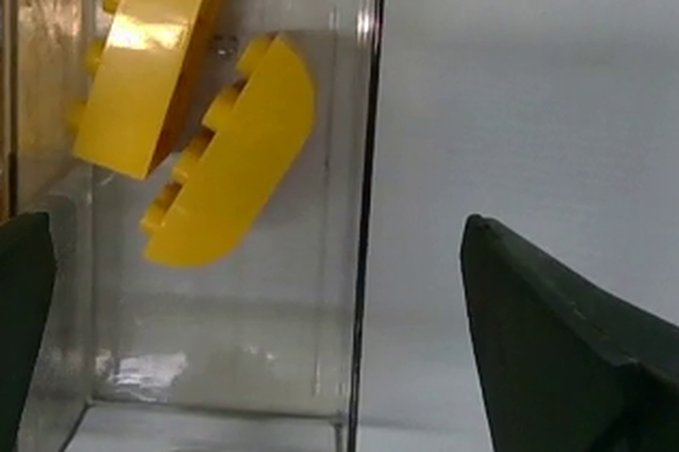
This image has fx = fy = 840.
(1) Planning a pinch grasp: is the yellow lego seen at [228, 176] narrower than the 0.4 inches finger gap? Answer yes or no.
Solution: no
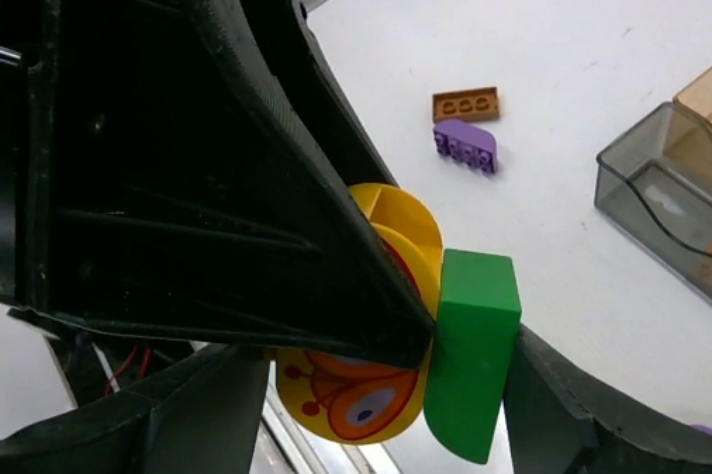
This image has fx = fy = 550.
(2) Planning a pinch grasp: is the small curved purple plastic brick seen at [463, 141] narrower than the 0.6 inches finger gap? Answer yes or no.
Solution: no
